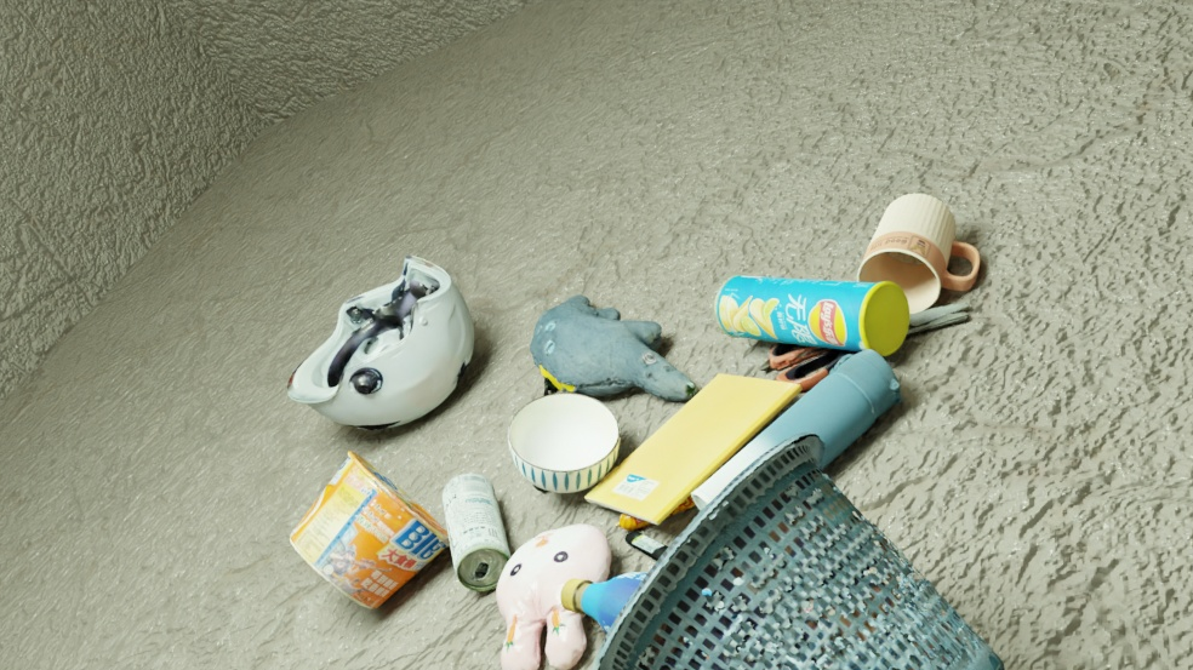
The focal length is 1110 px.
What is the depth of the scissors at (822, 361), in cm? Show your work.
Edge pixels: (763, 369), (969, 320)
Actual size across the view ≈ 21.4 cm
Apparent size = sqrt((969 - 763)^2 + (369 - 320)^2) = 212 px
Distance from the camera = focal length * actual size / apparent size = 1110 * 21.4 / 212 = 112.0 cm
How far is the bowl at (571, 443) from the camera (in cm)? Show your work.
Edge pixels: (507, 442), (620, 442)
Actual size across the view ≈ 12.0 cm
Apparent size = 620 - 507 = 113 px
Distance from the camera = focal length * actual size / apparent size = 1110 * 12.0 / 113 = 117.9 cm
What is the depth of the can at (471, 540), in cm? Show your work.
Edge pixels: (464, 473), (488, 592)
Actual size across the view ≈ 12.8 cm
Apparent size = sqrt((488 - 464)^2 + (592 - 473)^2) = 121 px
Distance from the camera = focal length * actual size / apparent size = 1110 * 12.8 / 121 = 117.4 cm
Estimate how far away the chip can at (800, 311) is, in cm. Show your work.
Edge pixels: (715, 312), (910, 319)
Actual size across the view ≈ 19.9 cm
Apparent size = sqrt((910 - 715)^2 + (319 - 312)^2) = 195 px
Distance from the camera = focal length * actual size / apparent size = 1110 * 19.9 / 195 = 113.3 cm
